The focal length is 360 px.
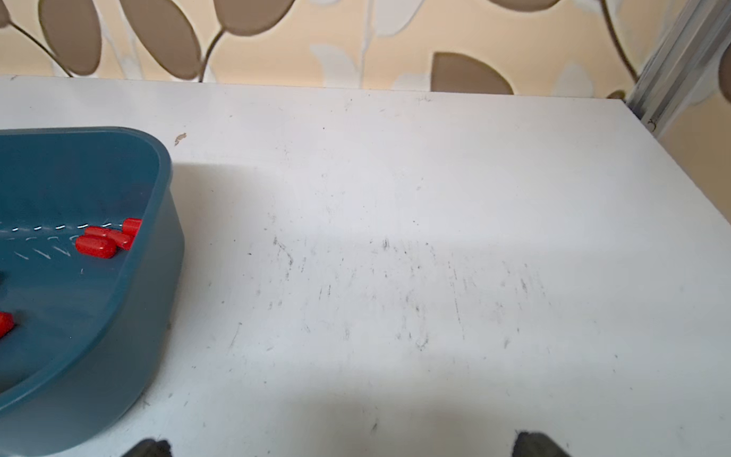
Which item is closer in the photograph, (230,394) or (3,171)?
(230,394)

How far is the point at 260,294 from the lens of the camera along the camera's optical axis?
0.707 feet

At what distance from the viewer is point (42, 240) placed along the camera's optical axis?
231 millimetres

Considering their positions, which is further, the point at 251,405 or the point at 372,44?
the point at 372,44

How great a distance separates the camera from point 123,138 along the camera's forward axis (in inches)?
8.36

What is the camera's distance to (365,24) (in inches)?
15.87

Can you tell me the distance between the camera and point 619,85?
1.482 ft

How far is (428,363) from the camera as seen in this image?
194 mm

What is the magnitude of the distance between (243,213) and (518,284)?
197 mm

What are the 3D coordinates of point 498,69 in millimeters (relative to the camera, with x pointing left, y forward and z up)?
(-146, 435, 164)

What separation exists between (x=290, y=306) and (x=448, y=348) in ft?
0.309

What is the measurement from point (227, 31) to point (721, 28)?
49.6cm

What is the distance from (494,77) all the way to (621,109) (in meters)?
0.133

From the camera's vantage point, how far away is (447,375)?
191mm

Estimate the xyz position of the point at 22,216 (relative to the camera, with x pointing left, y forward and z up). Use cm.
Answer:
(24.1, 22.9, 0.8)

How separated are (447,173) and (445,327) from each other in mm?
146

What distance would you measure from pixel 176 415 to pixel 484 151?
12.29 inches

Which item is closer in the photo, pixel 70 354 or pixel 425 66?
pixel 70 354

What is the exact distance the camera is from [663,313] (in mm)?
233

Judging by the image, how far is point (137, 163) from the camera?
0.721ft

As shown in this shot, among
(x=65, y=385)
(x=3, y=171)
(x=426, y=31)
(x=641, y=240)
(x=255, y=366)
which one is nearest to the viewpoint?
(x=65, y=385)

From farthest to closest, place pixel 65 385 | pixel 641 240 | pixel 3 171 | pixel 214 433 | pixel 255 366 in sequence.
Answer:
1. pixel 641 240
2. pixel 3 171
3. pixel 255 366
4. pixel 214 433
5. pixel 65 385

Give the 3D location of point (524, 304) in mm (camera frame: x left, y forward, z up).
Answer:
(-97, 228, -45)
